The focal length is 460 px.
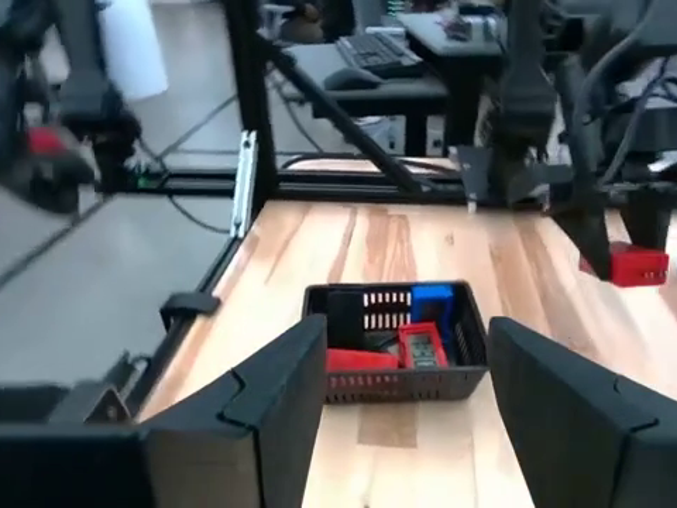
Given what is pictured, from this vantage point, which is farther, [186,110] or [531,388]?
[186,110]

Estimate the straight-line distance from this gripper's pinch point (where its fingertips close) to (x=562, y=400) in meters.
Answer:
0.042

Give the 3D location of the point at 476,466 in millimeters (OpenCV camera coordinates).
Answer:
(102, 157, 331)

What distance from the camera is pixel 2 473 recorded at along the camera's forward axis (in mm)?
37

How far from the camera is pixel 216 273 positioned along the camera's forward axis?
55.9cm

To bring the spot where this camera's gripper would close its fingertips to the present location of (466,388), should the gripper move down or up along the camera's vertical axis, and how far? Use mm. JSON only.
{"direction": "down", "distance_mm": 90}

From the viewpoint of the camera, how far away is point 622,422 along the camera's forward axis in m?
0.058

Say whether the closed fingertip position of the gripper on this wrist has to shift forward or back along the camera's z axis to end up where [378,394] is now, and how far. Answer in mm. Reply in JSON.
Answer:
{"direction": "forward", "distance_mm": 265}

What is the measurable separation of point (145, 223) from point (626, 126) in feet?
8.072

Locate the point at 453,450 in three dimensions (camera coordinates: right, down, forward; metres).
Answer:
(0.088, 0.150, 0.343)

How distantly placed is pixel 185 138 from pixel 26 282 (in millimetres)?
1717

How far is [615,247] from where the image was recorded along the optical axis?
0.374 metres

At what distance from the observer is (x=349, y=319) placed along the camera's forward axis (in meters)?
0.427

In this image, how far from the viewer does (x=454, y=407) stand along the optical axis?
37.6 centimetres

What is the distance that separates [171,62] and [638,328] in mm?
5765

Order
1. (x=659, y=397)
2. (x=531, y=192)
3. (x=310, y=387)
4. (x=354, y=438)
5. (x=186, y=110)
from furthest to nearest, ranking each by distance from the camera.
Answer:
1. (x=186, y=110)
2. (x=531, y=192)
3. (x=354, y=438)
4. (x=310, y=387)
5. (x=659, y=397)

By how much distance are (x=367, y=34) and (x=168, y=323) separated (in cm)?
115.7

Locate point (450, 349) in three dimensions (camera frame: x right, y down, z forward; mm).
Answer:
(105, 89, 420)

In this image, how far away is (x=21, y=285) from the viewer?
6.665 ft

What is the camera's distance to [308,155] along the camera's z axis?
81.2 cm

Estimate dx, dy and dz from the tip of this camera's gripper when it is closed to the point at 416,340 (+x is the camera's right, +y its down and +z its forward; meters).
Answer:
(0.053, 0.058, 0.294)

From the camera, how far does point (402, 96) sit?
3.246ft

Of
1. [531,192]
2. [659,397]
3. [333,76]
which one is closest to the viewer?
[659,397]

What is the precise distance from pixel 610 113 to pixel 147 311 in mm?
1789

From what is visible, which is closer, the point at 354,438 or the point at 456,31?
the point at 354,438

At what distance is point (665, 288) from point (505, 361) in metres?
0.517
